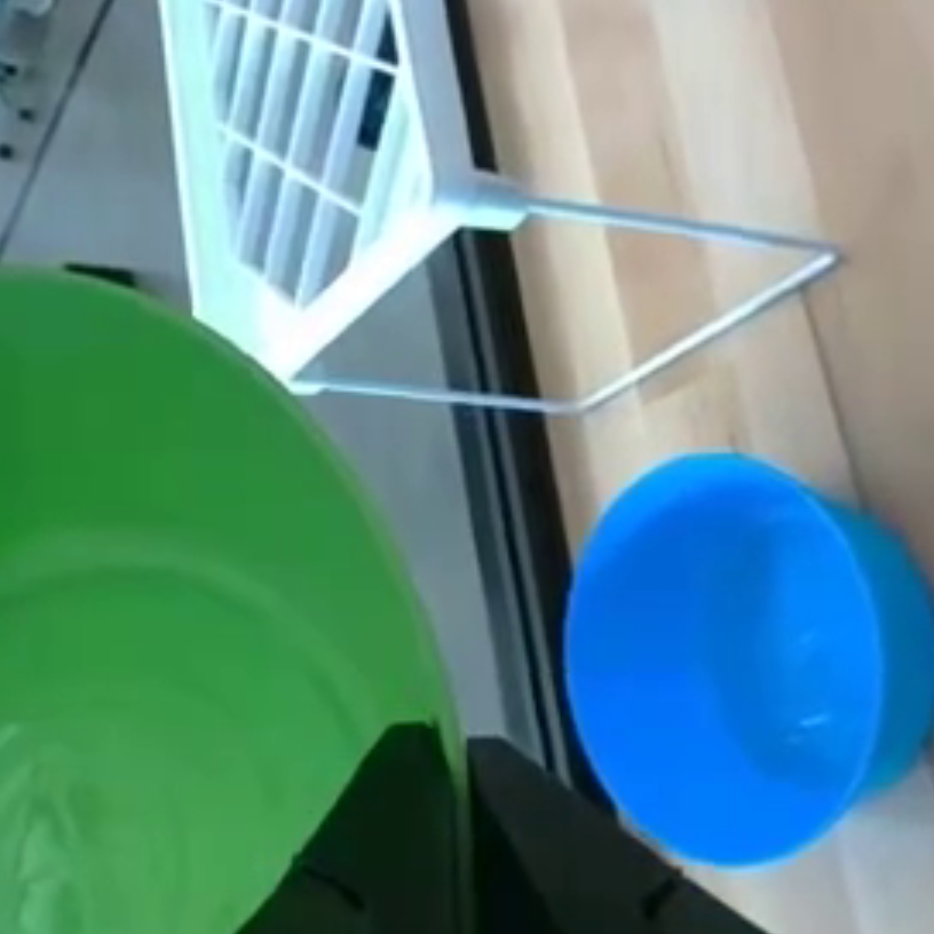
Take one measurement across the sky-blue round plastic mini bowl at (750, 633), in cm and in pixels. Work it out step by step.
Real span ≈ 11.6 cm
Edge pixels: (593, 762), (891, 535)
Apparent span = √((891 − 593)² + (762 − 535)²) = 375 px
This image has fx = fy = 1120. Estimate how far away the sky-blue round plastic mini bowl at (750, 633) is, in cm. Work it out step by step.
Depth = focal length × real span ÷ apparent span = 1120 × 11.6 ÷ 375 = 34.6 cm
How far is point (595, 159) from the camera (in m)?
0.420
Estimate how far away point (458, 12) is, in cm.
49.1
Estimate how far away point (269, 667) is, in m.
0.134
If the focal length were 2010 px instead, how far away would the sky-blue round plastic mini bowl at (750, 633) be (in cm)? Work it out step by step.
Depth = focal length × real span ÷ apparent span = 2010 × 11.6 ÷ 375 = 62.2 cm
